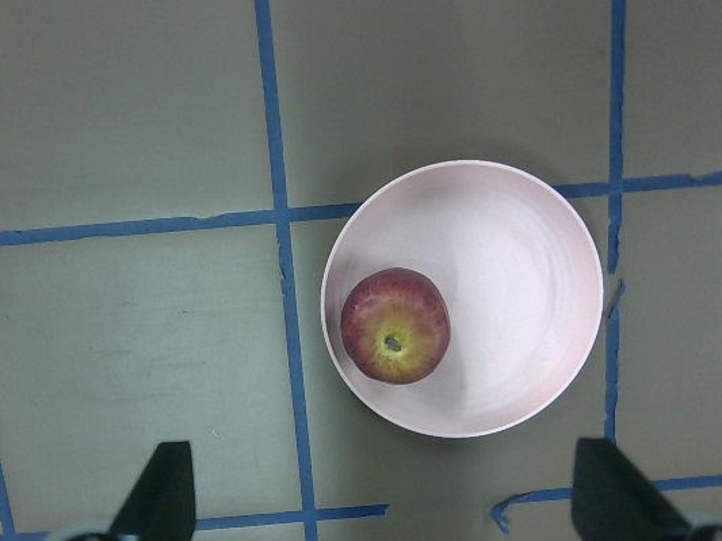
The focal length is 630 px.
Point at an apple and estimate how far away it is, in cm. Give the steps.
Position in the image: (394, 326)
Edge pixels: (370, 276), (421, 378)
Size in pixels = √((421 − 370)² + (378 − 276)²) = 114 px
Real size ≈ 7.3 cm
Depth = focal length × real size / size in pixels = 630 × 7.3 / 114 = 40.3 cm
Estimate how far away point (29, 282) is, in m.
0.459
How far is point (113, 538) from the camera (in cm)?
10.2
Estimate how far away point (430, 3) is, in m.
0.423
